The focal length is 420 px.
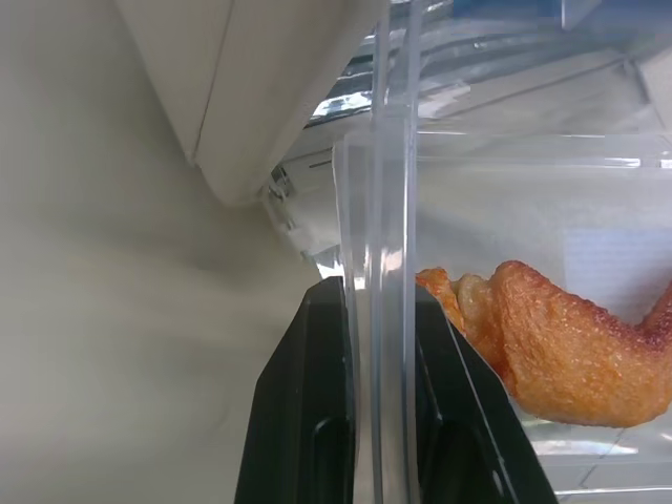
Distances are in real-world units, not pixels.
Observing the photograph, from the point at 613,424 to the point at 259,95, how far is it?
12.1 centimetres

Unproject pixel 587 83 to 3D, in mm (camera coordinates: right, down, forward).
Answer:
(106, -72, 172)

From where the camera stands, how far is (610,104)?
0.169 m

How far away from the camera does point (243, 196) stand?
0.428ft

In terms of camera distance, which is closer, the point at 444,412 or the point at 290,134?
the point at 444,412

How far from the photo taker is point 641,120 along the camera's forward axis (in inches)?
6.62

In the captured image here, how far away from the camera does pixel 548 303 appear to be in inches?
4.16

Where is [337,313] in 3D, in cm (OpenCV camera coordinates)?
(0.0, 1.1, 7.3)

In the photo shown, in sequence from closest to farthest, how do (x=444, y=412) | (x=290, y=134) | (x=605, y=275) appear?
(x=444, y=412), (x=290, y=134), (x=605, y=275)

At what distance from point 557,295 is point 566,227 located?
4.2 centimetres

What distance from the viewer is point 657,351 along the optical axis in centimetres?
10.9

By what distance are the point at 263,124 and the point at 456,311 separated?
6.7 centimetres

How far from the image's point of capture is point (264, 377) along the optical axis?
0.067m

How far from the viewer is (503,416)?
0.198 ft

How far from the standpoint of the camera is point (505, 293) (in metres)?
0.107

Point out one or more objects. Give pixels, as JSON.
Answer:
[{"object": "clear wall", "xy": [380, 211]}]

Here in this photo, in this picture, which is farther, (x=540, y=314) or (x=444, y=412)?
(x=540, y=314)
